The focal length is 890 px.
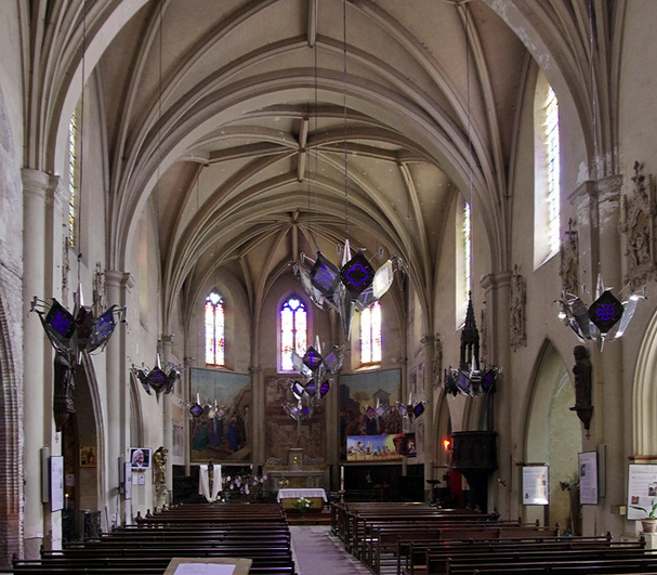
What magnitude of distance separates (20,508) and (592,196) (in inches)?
400

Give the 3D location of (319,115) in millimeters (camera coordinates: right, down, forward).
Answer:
(-236, -4699, 24266)

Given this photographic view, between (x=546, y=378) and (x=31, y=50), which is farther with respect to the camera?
(x=546, y=378)

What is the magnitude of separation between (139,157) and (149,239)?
254 inches

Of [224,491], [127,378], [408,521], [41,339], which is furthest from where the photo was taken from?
[224,491]

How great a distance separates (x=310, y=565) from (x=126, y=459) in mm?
6578

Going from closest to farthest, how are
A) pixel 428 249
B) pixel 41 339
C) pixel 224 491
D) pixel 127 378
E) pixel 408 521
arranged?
pixel 41 339
pixel 408 521
pixel 127 378
pixel 428 249
pixel 224 491

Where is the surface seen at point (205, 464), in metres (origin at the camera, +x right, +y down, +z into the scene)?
(-5.09, 7.28, 36.69)

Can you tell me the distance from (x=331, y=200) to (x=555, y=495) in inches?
561

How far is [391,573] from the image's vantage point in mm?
14789

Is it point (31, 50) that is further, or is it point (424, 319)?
point (424, 319)

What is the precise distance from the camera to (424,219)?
28.4 m

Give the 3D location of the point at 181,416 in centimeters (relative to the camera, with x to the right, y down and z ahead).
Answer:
(-572, 500, 3453)

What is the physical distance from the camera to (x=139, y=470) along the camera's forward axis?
2244 cm

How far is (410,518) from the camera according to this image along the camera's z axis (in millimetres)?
17609

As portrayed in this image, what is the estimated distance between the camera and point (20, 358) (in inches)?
521

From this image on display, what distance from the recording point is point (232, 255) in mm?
37219

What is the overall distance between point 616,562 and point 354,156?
1951 centimetres

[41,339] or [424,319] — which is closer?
[41,339]

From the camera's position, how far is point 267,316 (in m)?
40.4

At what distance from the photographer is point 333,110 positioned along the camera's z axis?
79.6 ft

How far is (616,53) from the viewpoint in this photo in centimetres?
1437

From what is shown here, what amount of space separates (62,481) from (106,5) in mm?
7902
